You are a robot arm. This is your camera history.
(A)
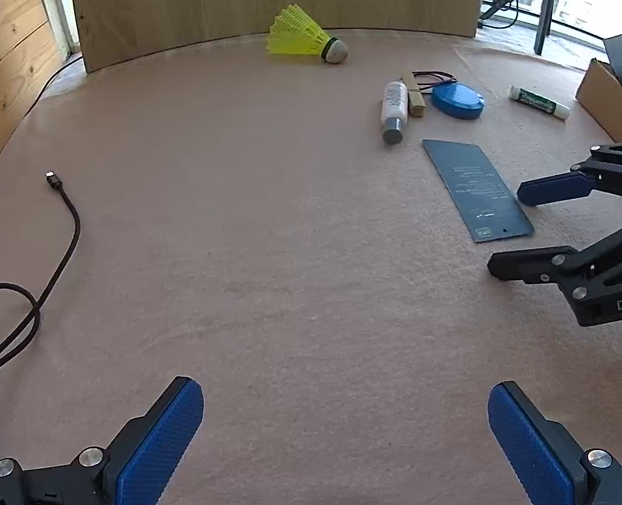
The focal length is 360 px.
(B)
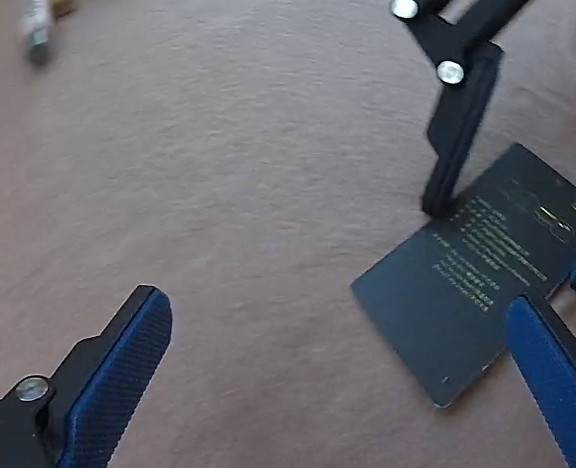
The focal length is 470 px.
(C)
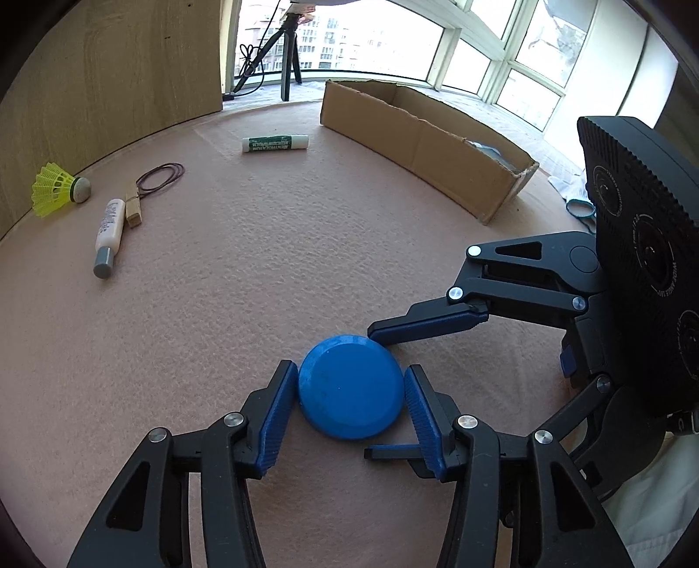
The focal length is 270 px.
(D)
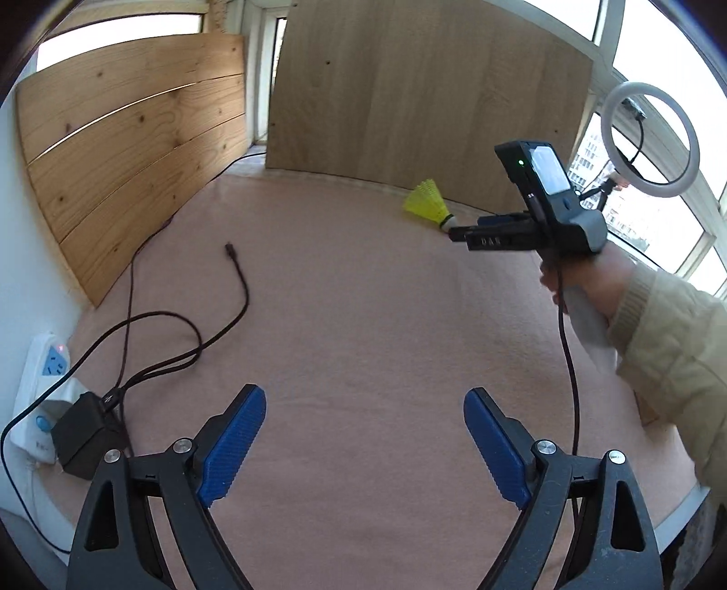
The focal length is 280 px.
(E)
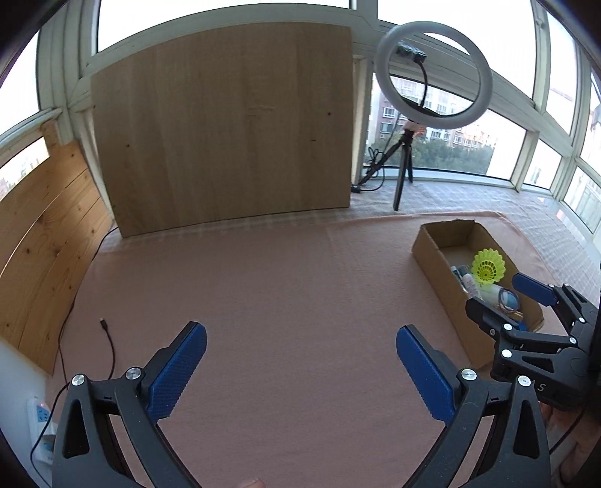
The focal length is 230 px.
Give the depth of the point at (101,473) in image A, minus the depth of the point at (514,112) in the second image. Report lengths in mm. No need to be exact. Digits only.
-121
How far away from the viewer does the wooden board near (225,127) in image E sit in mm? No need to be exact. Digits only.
367
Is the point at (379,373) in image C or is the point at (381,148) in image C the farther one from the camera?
point at (381,148) in image C
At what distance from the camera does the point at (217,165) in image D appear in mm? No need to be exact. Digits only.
400
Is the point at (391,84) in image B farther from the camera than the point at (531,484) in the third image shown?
Yes
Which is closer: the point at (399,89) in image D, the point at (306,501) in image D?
point at (306,501) in image D
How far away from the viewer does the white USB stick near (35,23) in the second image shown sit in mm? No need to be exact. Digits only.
219
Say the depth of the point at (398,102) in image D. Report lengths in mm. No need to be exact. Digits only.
360
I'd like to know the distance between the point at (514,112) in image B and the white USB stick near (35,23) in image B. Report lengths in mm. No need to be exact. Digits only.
257
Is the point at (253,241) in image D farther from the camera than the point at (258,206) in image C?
Yes
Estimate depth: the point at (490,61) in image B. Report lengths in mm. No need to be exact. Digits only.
130
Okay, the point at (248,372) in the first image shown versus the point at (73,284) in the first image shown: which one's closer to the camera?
point at (248,372) in the first image shown
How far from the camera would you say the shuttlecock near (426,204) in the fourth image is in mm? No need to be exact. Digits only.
370
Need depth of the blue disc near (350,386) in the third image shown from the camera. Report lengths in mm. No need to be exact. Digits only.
112
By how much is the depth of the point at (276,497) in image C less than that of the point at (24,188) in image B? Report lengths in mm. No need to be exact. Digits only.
93
